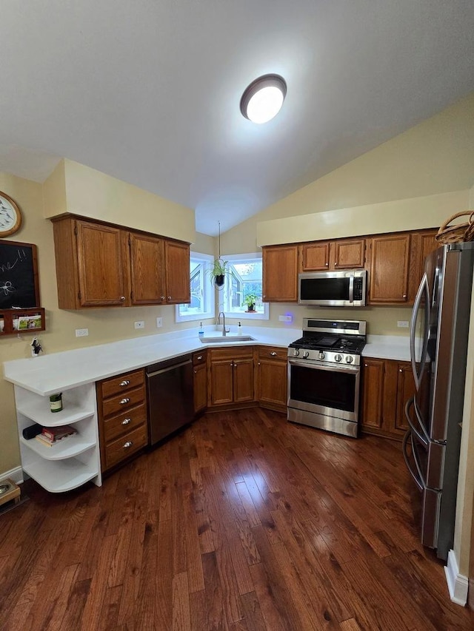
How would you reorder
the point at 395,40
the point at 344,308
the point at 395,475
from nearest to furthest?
the point at 395,40 < the point at 395,475 < the point at 344,308

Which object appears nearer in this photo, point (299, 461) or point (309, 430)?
point (299, 461)

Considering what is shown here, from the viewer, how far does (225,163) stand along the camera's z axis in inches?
101

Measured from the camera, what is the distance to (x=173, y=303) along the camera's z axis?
3.11 metres

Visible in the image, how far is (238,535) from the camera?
1.65 metres

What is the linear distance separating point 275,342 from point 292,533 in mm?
1996

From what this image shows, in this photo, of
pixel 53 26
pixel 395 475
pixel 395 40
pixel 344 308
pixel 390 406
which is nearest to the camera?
pixel 53 26

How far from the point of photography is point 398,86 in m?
2.15

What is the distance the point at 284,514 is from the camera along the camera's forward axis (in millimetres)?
1799

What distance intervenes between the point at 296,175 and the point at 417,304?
2182mm

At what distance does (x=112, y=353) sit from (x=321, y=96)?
3.02 m

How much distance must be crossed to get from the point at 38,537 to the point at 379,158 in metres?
4.53

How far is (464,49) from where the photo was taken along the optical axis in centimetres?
192

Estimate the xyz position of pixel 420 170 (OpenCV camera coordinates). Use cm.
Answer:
(197, -156, 274)

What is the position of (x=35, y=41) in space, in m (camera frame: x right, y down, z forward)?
(-1.02, -1.39, 1.29)

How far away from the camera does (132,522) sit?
1.74 metres

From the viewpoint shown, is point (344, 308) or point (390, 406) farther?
point (344, 308)

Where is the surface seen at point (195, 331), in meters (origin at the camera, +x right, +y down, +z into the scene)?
(-0.64, 0.25, 3.92)

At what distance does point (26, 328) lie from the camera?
2039 mm

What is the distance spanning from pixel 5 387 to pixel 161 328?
1.64 meters

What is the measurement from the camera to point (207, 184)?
283cm

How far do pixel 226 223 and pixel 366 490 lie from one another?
3558 mm
